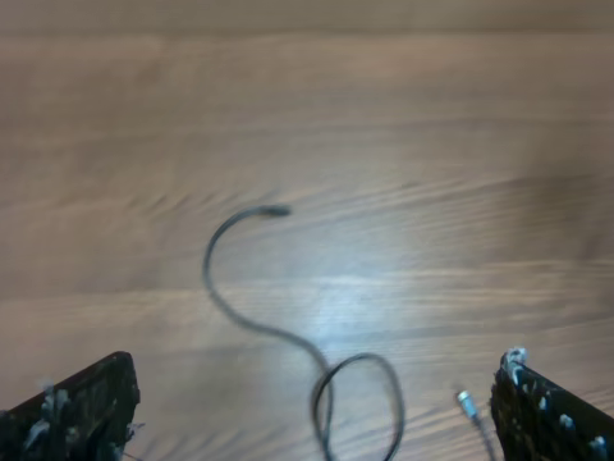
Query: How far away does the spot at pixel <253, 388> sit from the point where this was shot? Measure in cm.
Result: Maybe 47.4 cm.
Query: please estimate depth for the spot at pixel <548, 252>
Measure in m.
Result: Its depth is about 0.545 m.
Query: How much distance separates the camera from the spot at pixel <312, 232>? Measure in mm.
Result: 534 mm or so.
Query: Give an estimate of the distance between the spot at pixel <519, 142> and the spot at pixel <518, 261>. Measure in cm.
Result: roughly 18.0 cm
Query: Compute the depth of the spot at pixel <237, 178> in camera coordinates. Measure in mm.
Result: I'd say 550 mm.
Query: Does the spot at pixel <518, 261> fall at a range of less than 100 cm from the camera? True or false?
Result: true
